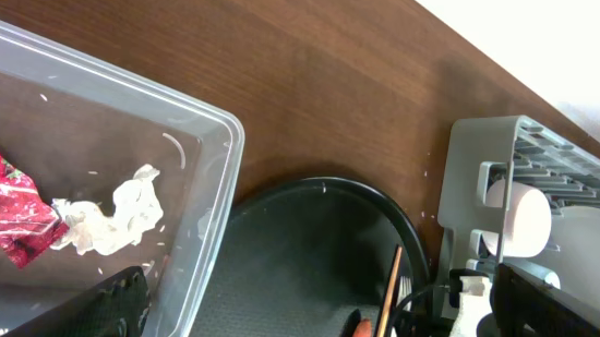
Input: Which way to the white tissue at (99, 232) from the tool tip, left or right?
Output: Left.
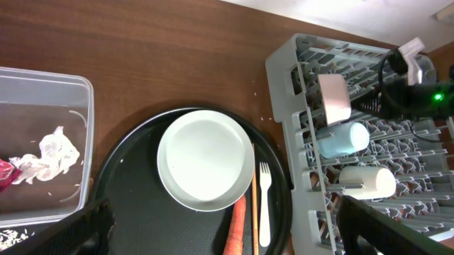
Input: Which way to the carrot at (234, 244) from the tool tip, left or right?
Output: Right.
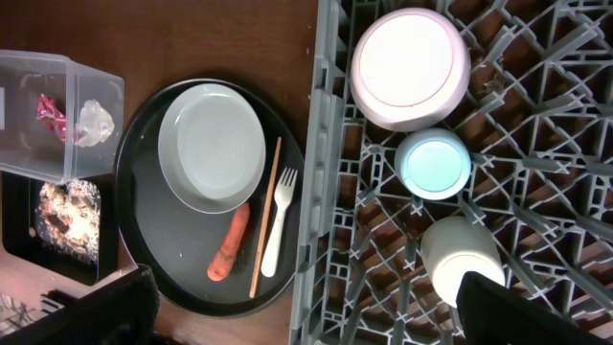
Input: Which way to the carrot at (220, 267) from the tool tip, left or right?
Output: Left.
